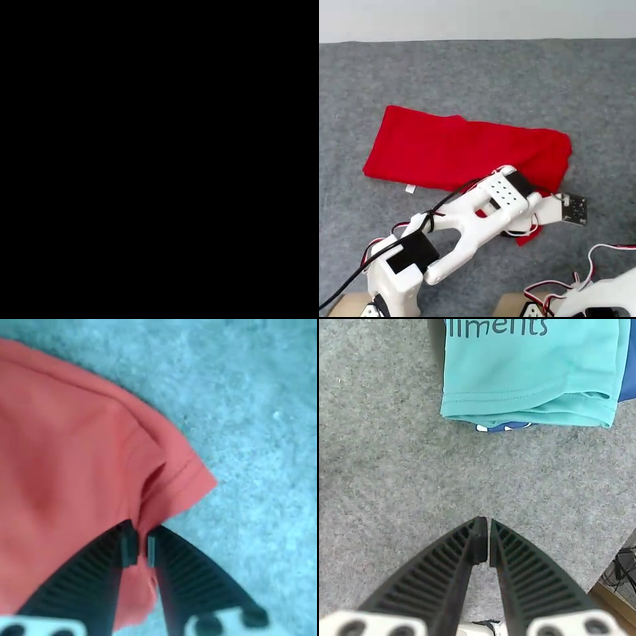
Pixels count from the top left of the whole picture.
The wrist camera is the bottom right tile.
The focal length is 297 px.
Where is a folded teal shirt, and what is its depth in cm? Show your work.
Position in the image: (534, 371)
Endpoints: (444, 373), (623, 373)
Size in pixels = 623 - 444 = 179 px
Physical size: about 13.3 cm
Depth = focal length * physical size / size in pixels = 297 * 13.3 / 179 = 22.1 cm
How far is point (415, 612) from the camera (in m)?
0.080
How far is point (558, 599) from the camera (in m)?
0.086
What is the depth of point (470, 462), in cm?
27.5
